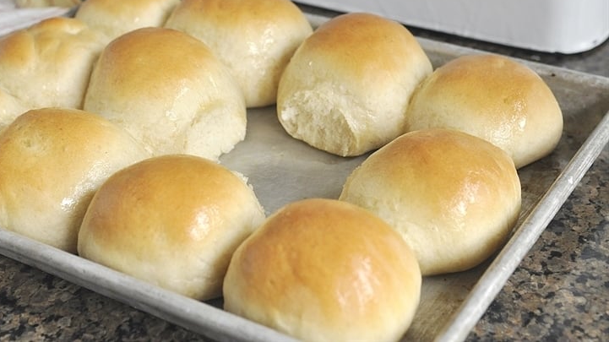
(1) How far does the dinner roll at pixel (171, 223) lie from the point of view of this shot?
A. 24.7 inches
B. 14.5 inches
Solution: A
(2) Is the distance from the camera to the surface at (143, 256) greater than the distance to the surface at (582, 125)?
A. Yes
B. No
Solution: B
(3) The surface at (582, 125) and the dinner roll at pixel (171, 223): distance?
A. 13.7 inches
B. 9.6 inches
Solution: B
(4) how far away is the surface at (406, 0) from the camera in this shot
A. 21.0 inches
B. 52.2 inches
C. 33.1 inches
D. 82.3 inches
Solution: C
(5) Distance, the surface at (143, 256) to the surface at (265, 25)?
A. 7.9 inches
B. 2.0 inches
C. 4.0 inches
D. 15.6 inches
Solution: A
